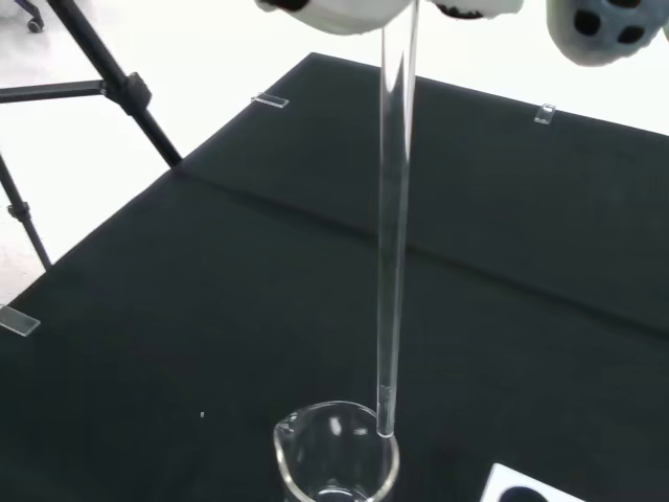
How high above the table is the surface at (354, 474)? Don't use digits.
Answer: four centimetres
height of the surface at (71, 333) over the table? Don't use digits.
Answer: zero centimetres
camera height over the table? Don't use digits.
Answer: forty-two centimetres
